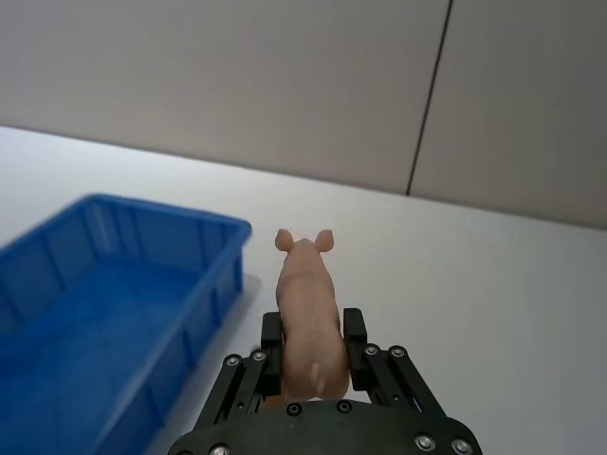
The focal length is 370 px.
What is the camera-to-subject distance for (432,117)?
1.624ft

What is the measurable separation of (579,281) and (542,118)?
201 millimetres

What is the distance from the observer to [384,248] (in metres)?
0.444

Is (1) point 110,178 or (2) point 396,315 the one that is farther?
(1) point 110,178

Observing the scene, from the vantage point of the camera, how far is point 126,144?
2.140 ft

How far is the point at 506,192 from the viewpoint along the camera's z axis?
0.519 meters

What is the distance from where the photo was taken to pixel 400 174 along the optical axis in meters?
0.550

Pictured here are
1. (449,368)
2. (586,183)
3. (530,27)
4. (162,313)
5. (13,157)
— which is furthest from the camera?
(13,157)

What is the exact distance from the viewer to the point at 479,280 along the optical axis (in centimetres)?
40.2

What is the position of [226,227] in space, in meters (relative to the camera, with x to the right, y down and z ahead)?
(-0.071, 0.000, 0.347)

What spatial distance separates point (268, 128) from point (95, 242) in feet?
0.977

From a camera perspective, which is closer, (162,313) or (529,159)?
(162,313)

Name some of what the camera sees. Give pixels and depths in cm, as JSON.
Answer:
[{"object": "blue box", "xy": [143, 216], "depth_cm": 36.5}]

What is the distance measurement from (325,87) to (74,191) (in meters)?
0.380

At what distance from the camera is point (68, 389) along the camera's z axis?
0.905 feet

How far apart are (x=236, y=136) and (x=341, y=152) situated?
170mm

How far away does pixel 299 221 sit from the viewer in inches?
19.07

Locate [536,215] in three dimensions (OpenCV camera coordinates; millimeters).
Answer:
(330, -18, 522)
